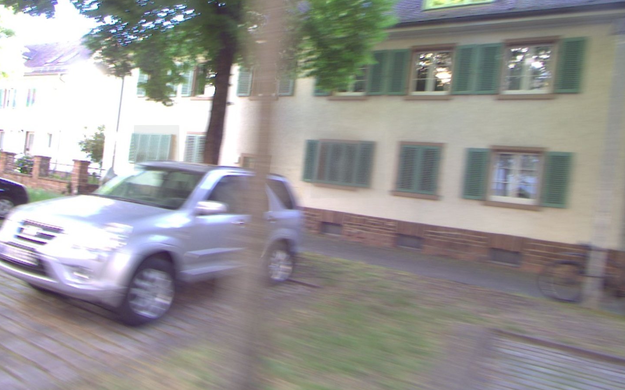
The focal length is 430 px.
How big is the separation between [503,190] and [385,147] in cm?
343

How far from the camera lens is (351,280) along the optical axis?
7.17m

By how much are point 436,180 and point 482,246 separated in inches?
83.0

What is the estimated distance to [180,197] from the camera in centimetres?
473

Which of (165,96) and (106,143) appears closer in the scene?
(165,96)

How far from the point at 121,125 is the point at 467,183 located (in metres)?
14.6

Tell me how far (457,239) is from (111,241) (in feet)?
33.9

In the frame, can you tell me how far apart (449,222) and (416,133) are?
8.70 feet

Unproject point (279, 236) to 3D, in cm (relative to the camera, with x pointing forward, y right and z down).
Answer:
(212, -17, 20)

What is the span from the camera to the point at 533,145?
11.7 metres

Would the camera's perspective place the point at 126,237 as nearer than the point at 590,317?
Yes

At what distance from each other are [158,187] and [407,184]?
9.06 metres

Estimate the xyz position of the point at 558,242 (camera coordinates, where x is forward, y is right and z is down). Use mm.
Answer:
(11291, 6090, 1133)

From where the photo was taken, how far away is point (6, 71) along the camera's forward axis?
1834 cm

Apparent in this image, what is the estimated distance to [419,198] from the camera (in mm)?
12796

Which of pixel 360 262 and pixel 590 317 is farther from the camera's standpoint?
pixel 360 262

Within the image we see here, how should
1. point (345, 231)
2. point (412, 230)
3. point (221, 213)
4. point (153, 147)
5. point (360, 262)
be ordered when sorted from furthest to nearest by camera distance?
1. point (153, 147)
2. point (345, 231)
3. point (412, 230)
4. point (360, 262)
5. point (221, 213)

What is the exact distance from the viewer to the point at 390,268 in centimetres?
901

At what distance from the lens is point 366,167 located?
13.5 meters

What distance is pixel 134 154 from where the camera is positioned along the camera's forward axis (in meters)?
18.1

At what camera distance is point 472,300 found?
6949mm

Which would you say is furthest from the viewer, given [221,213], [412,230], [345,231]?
[345,231]

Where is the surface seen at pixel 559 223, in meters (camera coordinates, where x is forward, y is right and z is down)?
(11.33, 6.15, 0.70)
